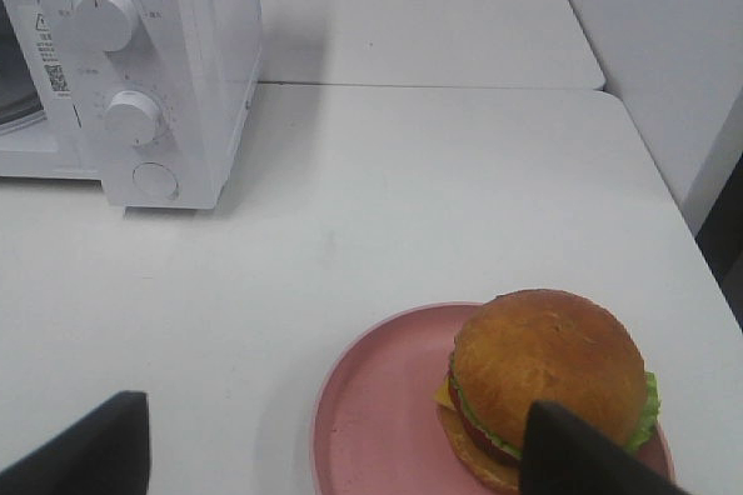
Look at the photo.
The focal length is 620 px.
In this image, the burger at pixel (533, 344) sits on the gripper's right.
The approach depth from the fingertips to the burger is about 18 cm.
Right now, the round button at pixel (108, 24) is 37 cm from the gripper tips.
